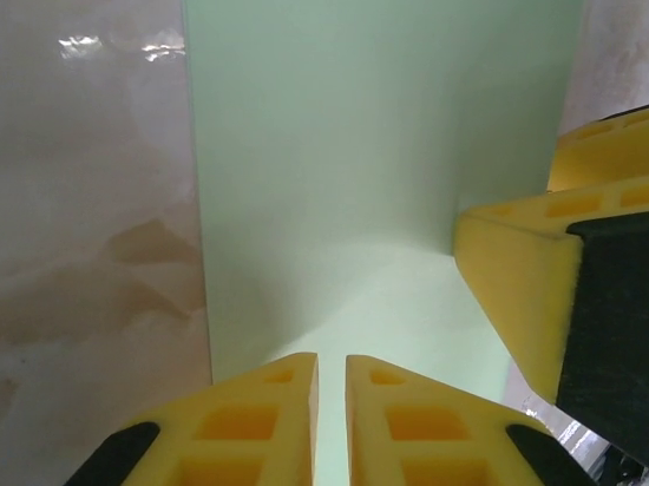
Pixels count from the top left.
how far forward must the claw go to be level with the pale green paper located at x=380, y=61 roughly 2.8 centimetres
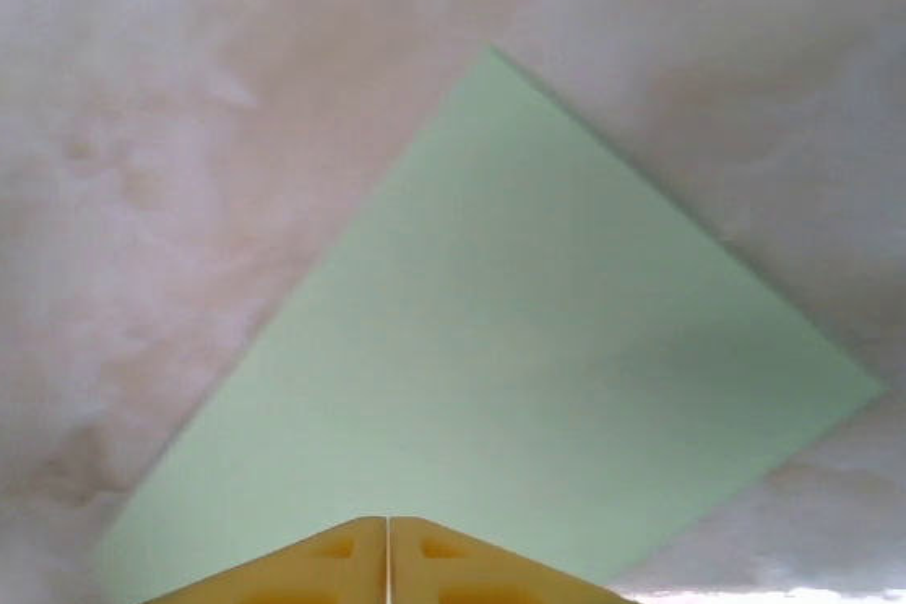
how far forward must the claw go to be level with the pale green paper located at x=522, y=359 roughly 4.9 centimetres
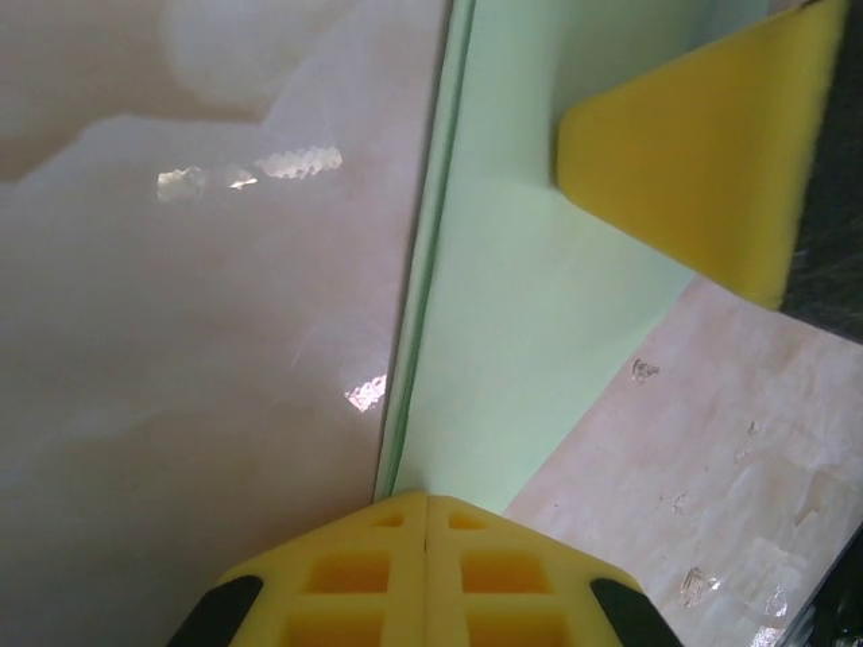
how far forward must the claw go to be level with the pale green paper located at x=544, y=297 roughly 2.6 centimetres
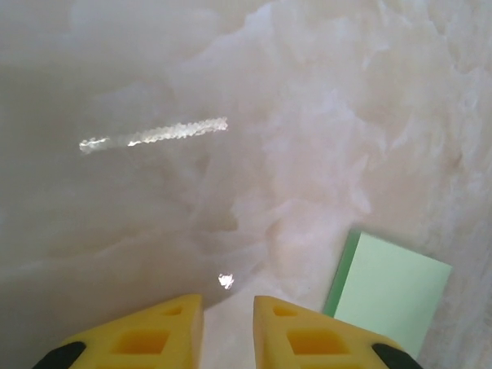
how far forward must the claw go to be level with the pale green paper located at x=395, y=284 roughly 5.1 centimetres
